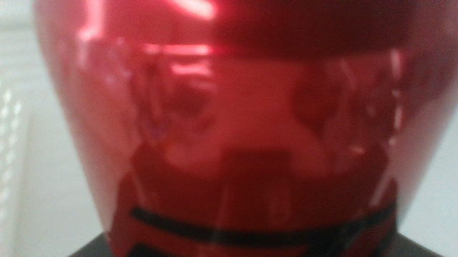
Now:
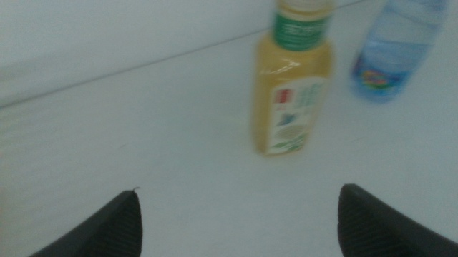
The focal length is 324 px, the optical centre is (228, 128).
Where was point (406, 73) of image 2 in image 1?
out of view
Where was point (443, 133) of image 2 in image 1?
out of view
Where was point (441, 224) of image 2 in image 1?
out of view
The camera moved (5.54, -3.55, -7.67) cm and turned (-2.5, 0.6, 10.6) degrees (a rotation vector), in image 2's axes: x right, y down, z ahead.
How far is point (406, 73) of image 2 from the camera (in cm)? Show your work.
Match in image 1: out of view, so can't triangulate
Depth ≈ 33.3 cm
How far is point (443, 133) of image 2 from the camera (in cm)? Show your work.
Match in image 1: out of view, so can't triangulate
Depth ≈ 36.1 cm
